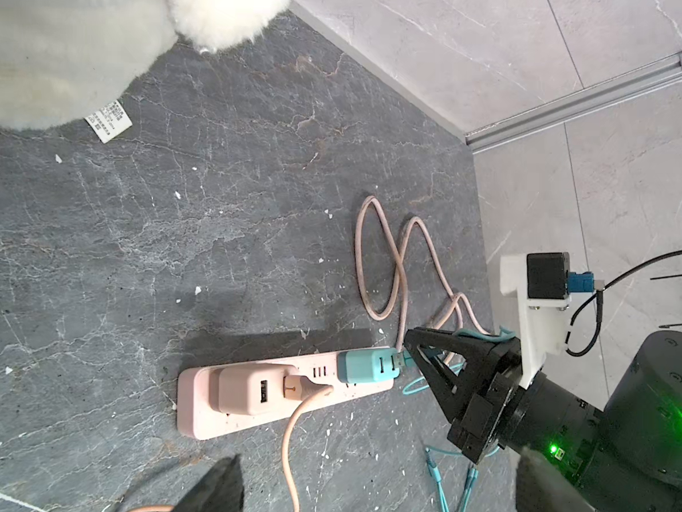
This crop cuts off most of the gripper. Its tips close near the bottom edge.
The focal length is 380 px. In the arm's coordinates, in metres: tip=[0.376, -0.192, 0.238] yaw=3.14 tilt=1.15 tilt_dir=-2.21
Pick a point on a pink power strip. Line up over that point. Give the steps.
Pink power strip: pixel (202, 422)
Where the gripper would land: (73, 443)
Offset right in the picture: about 0.061 m
Offset up in the picture: about 0.010 m
Picture right, in the arm's axes = (cos(yaw), sin(yaw)) = (cos(3.14), sin(3.14)) = (-1.000, 0.002)
Picture up, in the arm's axes = (-sin(yaw), cos(yaw)) = (-0.002, -1.000)
Move = offset right * picture right + offset up * picture up = 0.061 * (-1.000, 0.002) + 0.010 * (-0.002, -1.000) = (-0.061, -0.010) m
New position = tip + move = (0.376, -0.192) + (-0.061, -0.010) = (0.315, -0.202) m
Distance to move = sqrt((-0.061)^2 + (-0.010)^2) = 0.062 m
Lined up to begin with (within 0.02 m)? 0.062 >= 0.02, so no
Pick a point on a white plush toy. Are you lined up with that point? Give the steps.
White plush toy: pixel (15, 28)
Where the gripper would land: (73, 443)
Offset right in the picture: about -0.082 m
Offset up in the picture: about 0.152 m
Picture right, in the arm's axes = (cos(yaw), sin(yaw)) = (cos(3.14), sin(3.14)) = (-1.000, 0.002)
Picture up, in the arm's axes = (-sin(yaw), cos(yaw)) = (-0.002, -1.000)
Move = offset right * picture right + offset up * picture up = -0.082 * (-1.000, 0.002) + 0.152 * (-0.002, -1.000) = (0.082, -0.152) m
New position = tip + move = (0.376, -0.192) + (0.082, -0.152) = (0.458, -0.344) m
Distance to move = sqrt(0.082^2 + (-0.152)^2) = 0.173 m
Lined up (within 0.02 m)? 0.173 >= 0.02, so no
